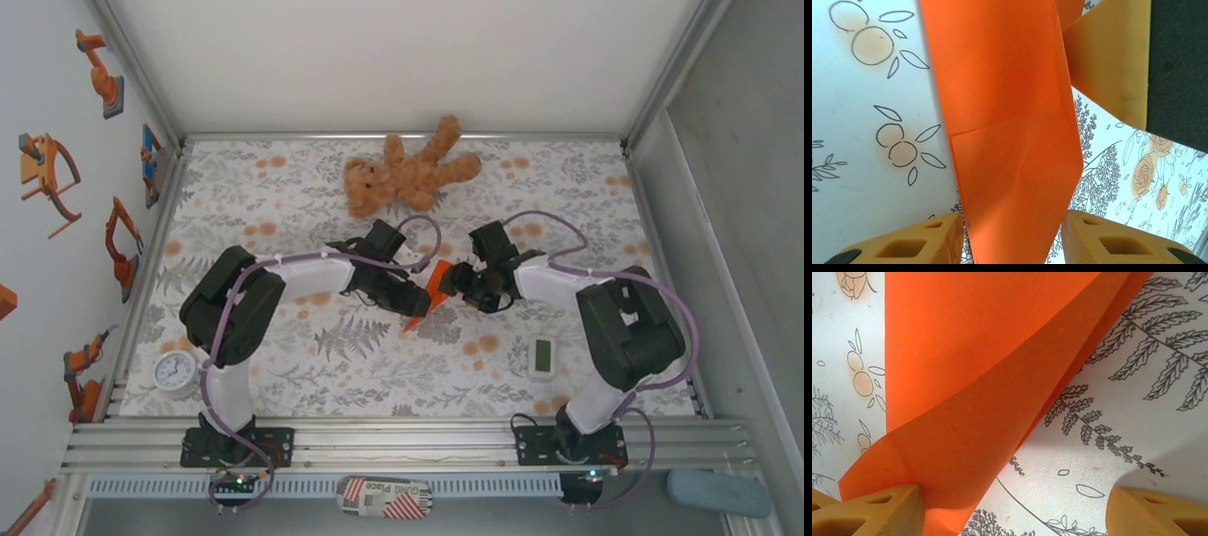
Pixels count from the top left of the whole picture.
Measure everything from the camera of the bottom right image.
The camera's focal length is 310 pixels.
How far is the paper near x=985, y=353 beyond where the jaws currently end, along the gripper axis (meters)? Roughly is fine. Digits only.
0.02
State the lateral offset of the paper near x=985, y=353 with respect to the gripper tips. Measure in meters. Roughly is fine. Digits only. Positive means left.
+0.01
